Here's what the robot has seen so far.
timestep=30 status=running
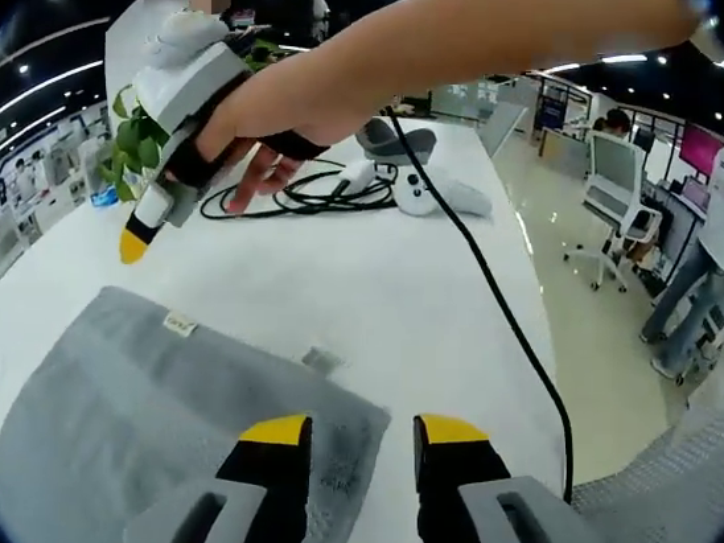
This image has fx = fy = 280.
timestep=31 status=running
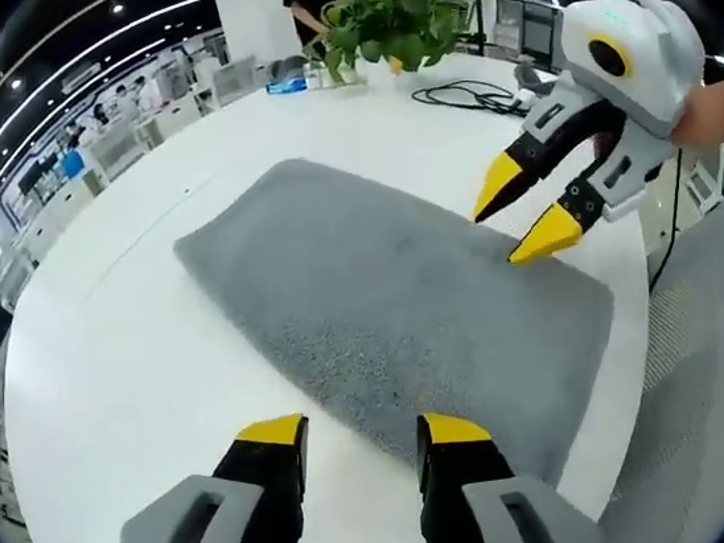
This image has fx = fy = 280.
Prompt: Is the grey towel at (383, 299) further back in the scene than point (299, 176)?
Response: nope

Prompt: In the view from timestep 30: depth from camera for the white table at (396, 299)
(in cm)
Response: roughly 22.7 cm

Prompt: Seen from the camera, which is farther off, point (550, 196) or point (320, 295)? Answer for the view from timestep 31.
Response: point (550, 196)

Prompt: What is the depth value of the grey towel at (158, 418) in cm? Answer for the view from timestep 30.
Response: roughly 13.1 cm

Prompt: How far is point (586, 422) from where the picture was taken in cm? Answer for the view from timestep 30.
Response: roughly 83.6 cm

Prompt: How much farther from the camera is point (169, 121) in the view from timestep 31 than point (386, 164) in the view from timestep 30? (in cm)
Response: 129.9 cm

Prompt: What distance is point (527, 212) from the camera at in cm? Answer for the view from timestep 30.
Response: roughly 247.9 cm

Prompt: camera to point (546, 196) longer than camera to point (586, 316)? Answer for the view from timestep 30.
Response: yep

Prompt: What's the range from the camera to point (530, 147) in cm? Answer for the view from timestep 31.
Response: roughly 15.1 cm

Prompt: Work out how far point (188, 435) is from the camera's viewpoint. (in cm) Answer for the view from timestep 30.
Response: roughly 12.6 cm

